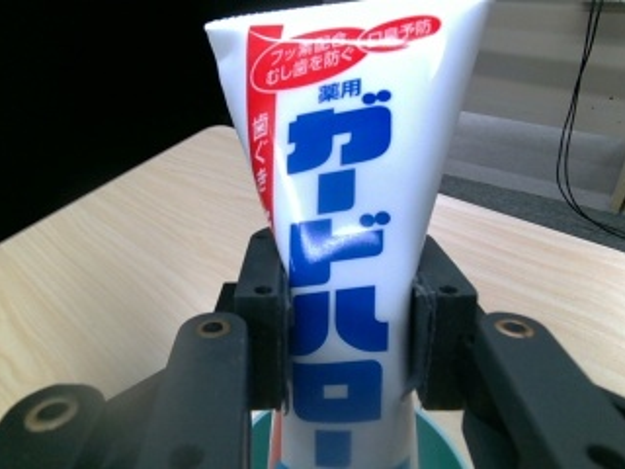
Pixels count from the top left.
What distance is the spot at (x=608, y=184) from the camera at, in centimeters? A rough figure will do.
128 centimeters
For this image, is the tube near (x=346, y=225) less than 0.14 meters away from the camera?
yes
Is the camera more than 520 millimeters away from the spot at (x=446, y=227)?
no
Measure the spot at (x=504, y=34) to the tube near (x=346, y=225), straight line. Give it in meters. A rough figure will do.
1.33 meters
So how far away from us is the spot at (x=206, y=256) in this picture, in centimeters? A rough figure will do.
38 centimeters
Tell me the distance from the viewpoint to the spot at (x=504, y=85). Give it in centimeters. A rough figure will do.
126 centimeters
